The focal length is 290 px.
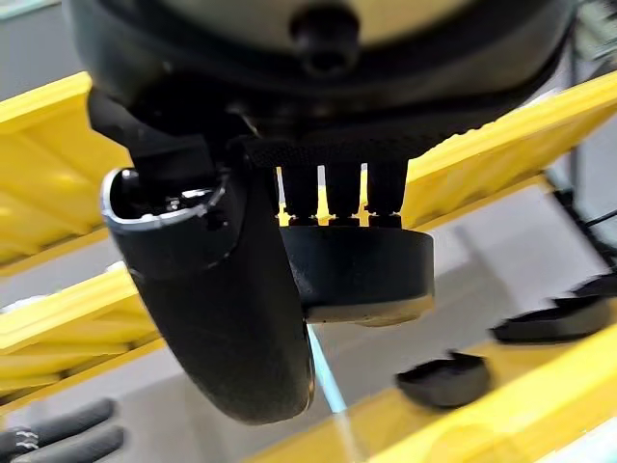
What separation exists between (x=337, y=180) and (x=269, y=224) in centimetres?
6.6

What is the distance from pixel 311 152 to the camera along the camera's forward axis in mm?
89

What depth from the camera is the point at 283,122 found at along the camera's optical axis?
64 mm

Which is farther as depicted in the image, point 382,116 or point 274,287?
point 274,287

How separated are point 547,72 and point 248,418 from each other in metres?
0.148

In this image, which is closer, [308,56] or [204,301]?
[308,56]

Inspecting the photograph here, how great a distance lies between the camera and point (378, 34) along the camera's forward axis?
0.046 meters

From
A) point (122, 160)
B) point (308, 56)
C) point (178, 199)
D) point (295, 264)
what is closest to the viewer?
point (308, 56)

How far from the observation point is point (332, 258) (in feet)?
0.399

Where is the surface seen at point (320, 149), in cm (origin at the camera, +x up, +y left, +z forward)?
(2.9, -0.4, 8.8)

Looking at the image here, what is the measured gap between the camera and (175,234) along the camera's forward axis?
0.070m

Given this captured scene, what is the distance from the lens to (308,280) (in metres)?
0.122

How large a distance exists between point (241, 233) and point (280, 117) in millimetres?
30

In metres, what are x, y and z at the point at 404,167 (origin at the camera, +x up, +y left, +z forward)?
(0.037, -0.048, 0.142)

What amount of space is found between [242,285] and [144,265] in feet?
0.082

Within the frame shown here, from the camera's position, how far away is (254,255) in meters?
0.080

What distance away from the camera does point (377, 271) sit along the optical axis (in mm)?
125

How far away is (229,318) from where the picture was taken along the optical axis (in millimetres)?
84

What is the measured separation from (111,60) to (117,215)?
36 mm

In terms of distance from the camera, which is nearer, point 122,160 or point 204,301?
point 204,301

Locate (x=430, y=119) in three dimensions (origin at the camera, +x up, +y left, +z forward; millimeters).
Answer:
(27, -27, 63)

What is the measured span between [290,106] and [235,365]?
0.260 feet

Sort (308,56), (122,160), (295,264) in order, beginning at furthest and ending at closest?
(122,160), (295,264), (308,56)
